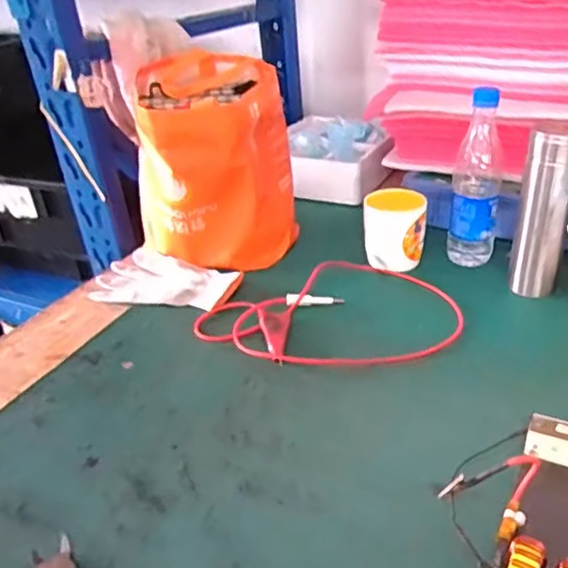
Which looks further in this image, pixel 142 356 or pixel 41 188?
pixel 41 188

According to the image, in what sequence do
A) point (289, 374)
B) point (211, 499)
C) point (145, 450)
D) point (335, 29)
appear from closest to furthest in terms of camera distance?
point (211, 499) → point (145, 450) → point (289, 374) → point (335, 29)

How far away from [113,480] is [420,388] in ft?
0.987

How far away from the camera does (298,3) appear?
1.192m

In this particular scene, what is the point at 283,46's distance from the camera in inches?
49.03

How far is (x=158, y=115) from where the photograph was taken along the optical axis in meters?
0.689

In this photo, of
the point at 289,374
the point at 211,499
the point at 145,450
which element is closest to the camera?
the point at 211,499

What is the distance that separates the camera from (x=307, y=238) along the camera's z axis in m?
1.057

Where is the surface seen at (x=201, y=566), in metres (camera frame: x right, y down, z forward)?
(-0.061, 0.211, 0.433)

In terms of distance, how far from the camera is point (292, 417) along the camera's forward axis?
1.859ft

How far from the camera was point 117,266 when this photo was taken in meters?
0.831

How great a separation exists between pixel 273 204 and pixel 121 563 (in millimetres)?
506

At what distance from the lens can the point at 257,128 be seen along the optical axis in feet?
2.487

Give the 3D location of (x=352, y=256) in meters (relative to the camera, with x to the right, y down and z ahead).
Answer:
(0.127, -0.049, 1.062)

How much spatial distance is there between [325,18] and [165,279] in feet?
2.280

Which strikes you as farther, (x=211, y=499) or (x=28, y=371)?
(x=28, y=371)

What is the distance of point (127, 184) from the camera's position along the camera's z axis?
92.9cm

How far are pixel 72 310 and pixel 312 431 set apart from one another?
375 millimetres

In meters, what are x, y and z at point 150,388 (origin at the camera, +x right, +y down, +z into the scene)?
(-0.136, 0.110, 0.624)

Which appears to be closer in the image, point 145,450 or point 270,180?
point 145,450

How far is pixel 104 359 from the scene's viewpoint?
669mm

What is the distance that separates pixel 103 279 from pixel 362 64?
2.301 feet

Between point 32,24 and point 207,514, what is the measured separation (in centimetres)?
62.5
